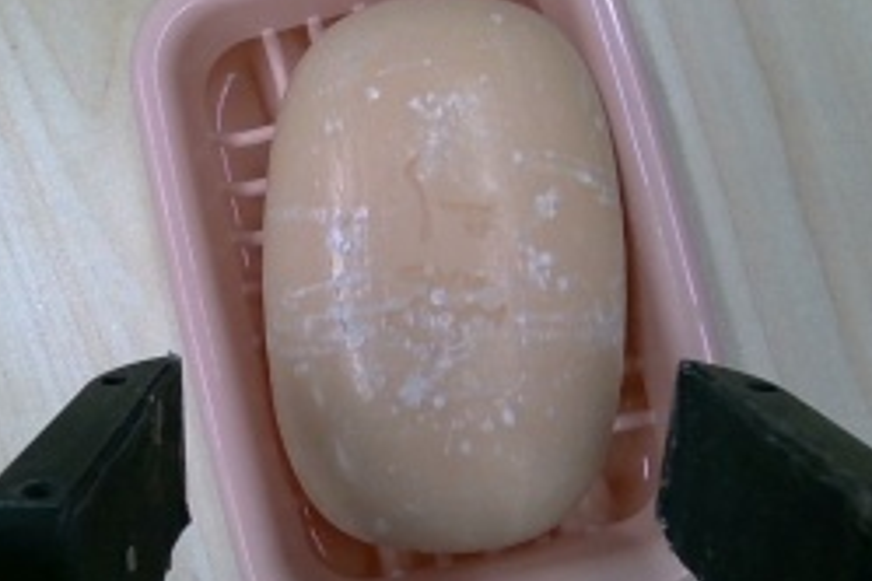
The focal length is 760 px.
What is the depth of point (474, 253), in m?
0.115
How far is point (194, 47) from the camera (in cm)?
13.3
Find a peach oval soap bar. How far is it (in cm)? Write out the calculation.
Position in the image: (446, 218)
Edge pixels: (264, 272), (621, 272)
Size in the image = 621 - 264 = 357 px
Real size: about 5.6 cm
Depth = focal length * real size / size in the image = 760 * 5.6 / 357 = 11.9 cm
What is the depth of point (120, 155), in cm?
16.6
